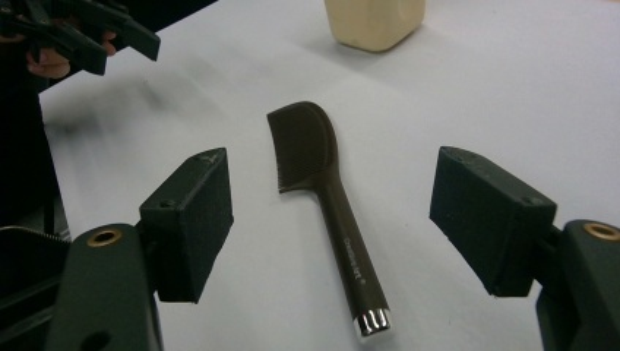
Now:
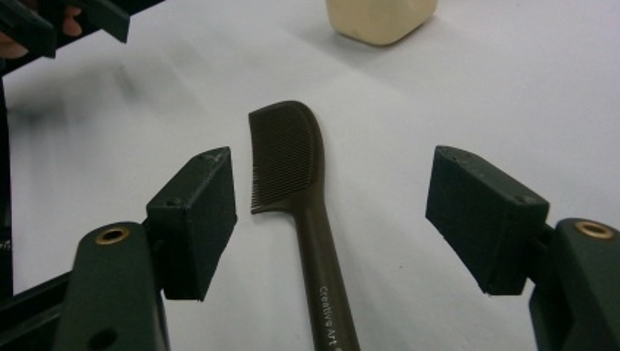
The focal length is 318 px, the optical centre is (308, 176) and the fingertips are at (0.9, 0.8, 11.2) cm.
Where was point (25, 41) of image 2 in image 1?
[80, 62]
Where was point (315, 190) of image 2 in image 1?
[332, 169]
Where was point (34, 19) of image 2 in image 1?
[89, 43]
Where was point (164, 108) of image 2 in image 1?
[189, 115]
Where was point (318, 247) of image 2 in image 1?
[340, 219]
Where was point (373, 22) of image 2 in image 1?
[370, 32]
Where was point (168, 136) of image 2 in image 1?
[196, 138]
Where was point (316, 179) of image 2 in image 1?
[332, 161]
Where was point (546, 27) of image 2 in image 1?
[521, 30]
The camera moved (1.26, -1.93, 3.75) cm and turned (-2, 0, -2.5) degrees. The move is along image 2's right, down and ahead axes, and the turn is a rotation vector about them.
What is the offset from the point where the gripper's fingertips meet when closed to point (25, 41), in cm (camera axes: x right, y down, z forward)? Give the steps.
Same point in image 1: (80, 62)
Lens distortion: small
Corrected for the turn = (80, 62) rotated by (2, 0, 2.5) degrees = (82, 39)
Shift in x = 82 - 25 = 57 px
Pixels from centre = 82 - 308 = -226 px
Depth = (focal length · move right - pixels from centre · move ahead) / shift = (318 · 1.26 - (-226) · 3.75) / 57 = (400.68 - (-847.5)) / 57 = 1248.18 / 57 = 21.9 cm
Right of the camera ≈ -19.6 cm
Down from the camera ≈ -9.4 cm
From the fingertips = (right, down, depth) - fingertips = (-19.6, -9.4, 21.9) - (0.9, 0.8, 11.2) = (-20.5, -10.2, 10.7) cm
Between the fingers? no
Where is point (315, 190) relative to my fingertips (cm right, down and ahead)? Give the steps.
Same point in image 1: (332, 169)
Lens distortion: small
Corrected for the turn = (332, 169) rotated by (2, 0, 2.5) degrees = (333, 159)
Shift in y = 159 - 190 = -31 px
Pixels from centre = 159 - 176 = -17 px
Depth = (focal length · move down - pixels from centre · move ahead) / shift = (318 · (-1.93) - (-17) · 3.75) / (-31) = (-613.74 - (-63.75)) / (-31) = -549.99 / (-31) = 17.7 cm
Right of the camera = (x - centre x) · depth / focal length = (315 - 308) · 17.7 / 318 = 0.4 cm
Down from the camera = (y - centre y) · depth / focal length = (190 - 176) · 17.7 / 318 = 0.8 cm
From the fingertips = (right, down, depth) - fingertips = (0.4, 0.8, 17.7) - (0.9, 0.8, 11.2) = (-0.5, 0.0, 6.5) cm
Between the fingers? no
